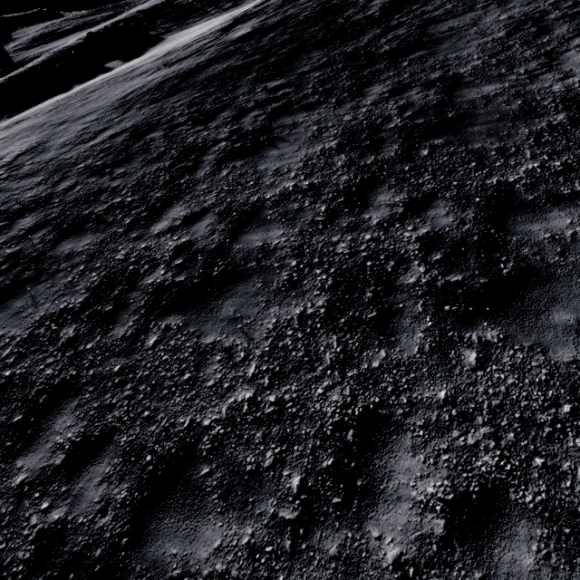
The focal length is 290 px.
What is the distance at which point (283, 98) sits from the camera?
8125mm

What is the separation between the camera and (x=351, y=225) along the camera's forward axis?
4820 millimetres

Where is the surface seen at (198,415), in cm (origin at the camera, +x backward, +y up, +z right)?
(-347, -150, -109)

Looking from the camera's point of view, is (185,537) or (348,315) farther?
(348,315)

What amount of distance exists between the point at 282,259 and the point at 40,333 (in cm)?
414

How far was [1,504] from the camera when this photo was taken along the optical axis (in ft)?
10.9

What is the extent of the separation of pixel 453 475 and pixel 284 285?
9.62ft

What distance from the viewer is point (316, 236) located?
15.8ft

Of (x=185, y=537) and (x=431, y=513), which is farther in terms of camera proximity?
(x=185, y=537)

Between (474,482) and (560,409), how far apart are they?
1.15 m

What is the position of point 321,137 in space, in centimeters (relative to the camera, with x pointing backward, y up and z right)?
(-657, 346, 71)

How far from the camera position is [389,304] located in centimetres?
384

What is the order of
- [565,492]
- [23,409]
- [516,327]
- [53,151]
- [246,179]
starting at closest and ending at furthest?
[565,492] < [516,327] < [23,409] < [246,179] < [53,151]

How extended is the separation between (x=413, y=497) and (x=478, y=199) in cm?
431

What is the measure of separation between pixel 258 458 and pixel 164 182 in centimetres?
629

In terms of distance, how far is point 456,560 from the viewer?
7.81ft

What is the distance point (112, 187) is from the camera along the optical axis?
7.21 metres

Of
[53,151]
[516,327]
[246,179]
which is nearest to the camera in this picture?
[516,327]

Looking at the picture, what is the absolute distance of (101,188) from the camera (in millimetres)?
7273

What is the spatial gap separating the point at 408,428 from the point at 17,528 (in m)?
4.33

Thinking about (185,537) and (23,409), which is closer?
(185,537)

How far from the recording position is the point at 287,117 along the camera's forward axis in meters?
7.44

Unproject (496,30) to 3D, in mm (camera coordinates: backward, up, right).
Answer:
(-7742, 6932, 5504)
